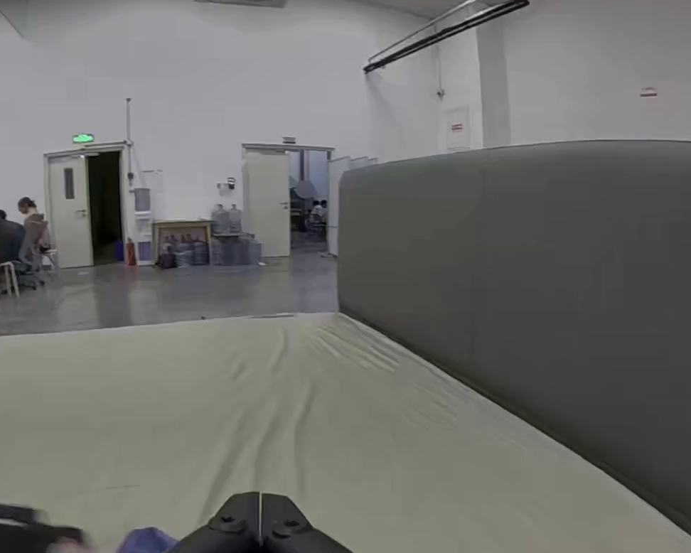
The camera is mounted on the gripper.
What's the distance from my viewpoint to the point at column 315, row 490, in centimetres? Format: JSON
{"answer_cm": 49}
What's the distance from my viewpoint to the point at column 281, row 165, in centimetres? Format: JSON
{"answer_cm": 735}
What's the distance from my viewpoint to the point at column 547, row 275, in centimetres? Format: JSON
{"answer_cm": 66}
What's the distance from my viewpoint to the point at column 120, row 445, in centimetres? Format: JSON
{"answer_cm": 54}
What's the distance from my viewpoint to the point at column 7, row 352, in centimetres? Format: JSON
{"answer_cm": 86}
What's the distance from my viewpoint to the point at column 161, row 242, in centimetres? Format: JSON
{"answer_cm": 618}
